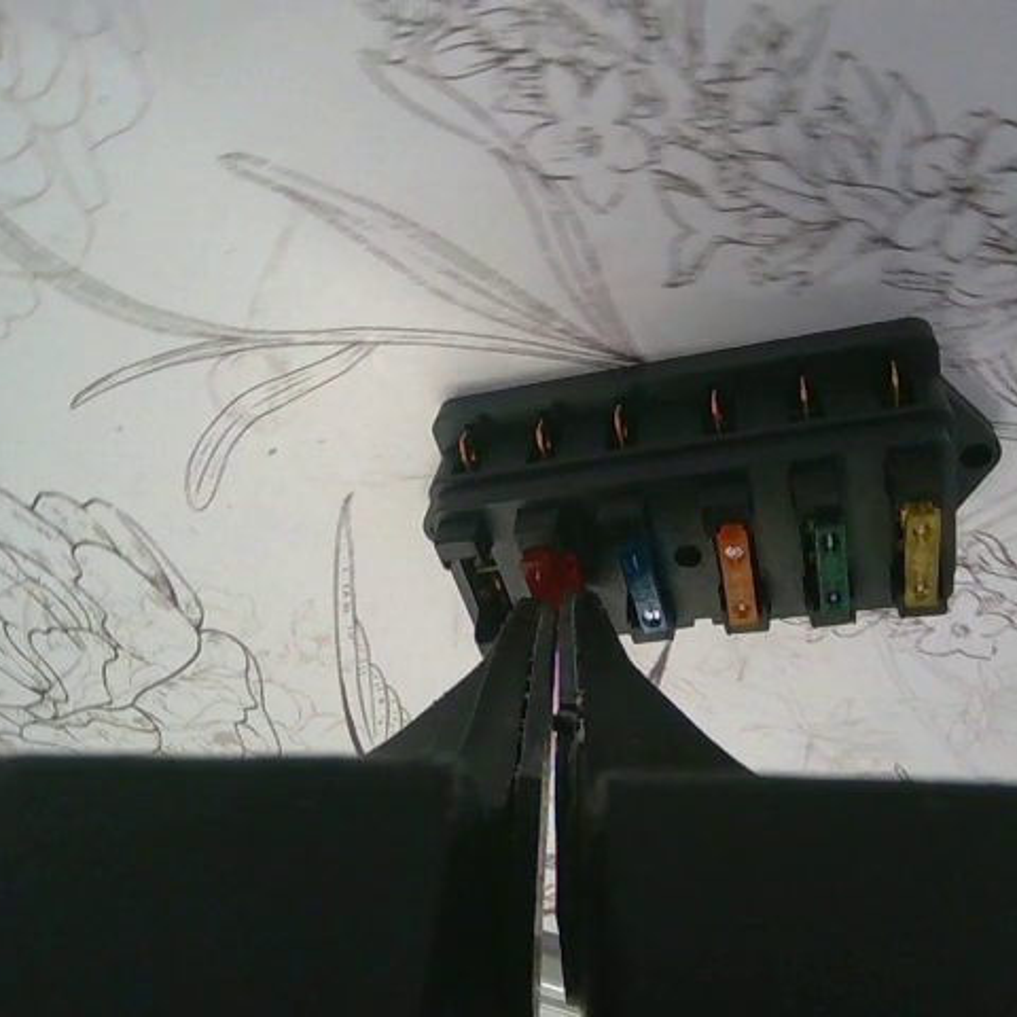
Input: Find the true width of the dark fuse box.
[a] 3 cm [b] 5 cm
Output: b
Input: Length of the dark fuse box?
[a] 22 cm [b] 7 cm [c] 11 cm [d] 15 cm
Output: c
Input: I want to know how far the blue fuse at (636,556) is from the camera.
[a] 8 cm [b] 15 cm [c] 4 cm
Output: b
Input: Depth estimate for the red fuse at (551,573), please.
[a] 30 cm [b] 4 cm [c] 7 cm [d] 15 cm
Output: d
